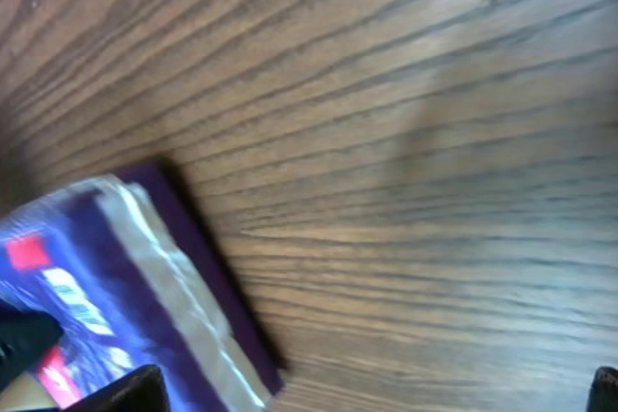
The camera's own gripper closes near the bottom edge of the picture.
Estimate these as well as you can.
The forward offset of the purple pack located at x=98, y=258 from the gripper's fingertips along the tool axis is 8.8 cm.
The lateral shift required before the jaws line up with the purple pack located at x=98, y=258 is 11.0 cm left.
